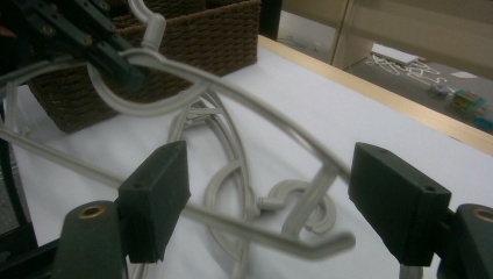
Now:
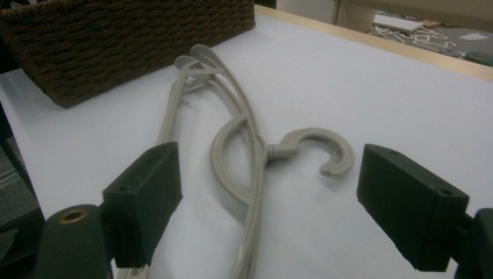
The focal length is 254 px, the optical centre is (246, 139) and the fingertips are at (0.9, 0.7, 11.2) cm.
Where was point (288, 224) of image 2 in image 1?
out of view
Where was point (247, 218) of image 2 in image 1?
[233, 271]
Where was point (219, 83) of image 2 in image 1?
[218, 123]
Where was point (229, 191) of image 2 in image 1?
[219, 241]
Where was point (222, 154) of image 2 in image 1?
[216, 196]
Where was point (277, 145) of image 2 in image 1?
[266, 199]
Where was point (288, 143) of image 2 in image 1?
[277, 196]
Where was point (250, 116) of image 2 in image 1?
[244, 164]
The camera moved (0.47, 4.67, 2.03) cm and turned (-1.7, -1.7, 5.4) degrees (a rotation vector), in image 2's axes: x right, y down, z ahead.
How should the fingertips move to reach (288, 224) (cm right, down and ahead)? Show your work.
Same point in image 1: out of view, so can't triangulate
Depth by eye ≈ 20.9 cm
Right of the camera = (x − centre x) × depth / focal length = (288 − 246) × 20.9 / 254 = 3.5 cm
Down from the camera = (y − centre y) × depth / focal length = (224 − 139) × 20.9 / 254 = 7.0 cm
Offset = (right, down, depth) − fingertips = (3.5, 7.0, 20.9) − (0.9, 0.7, 11.2) = (2.6, 6.3, 9.7) cm
Between the fingers? no
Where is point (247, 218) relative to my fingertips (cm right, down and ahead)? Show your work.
Same point in image 1: (233, 271)
Lens distortion: small
Corrected for the turn = (233, 271) rotated by (1.7, 1.7, -5.4) degrees = (253, 262)
Disparity in y = 262 − 218 = 44 px
Pixels from centre = 262 − 139 = 123 px
Depth = (focal length × move down − pixels from centre × move ahead) / disparity = (254 × 4.67 − 123 × 2.03) / 44 = (1186.18 − 249.69) / 44 = 936.49 / 44 = 21.3 cm
Right of the camera = (x − centre x) × depth / focal length = (247 − 246) × 21.3 / 254 = 0.1 cm
Down from the camera = (y − centre y) × depth / focal length = (218 − 139) × 21.3 / 254 = 6.6 cm
Offset = (right, down, depth) − fingertips = (0.1, 6.6, 21.3) − (0.9, 0.7, 11.2) = (-0.8, 5.9, 10.1) cm
Between the fingers? no
